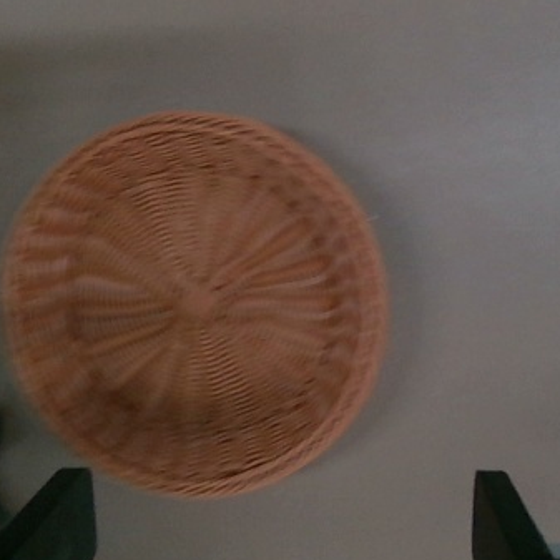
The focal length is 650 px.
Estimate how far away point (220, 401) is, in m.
0.532
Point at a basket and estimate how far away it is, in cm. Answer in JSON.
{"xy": [193, 296], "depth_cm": 52.4}
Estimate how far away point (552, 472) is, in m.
0.548
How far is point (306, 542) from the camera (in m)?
0.559
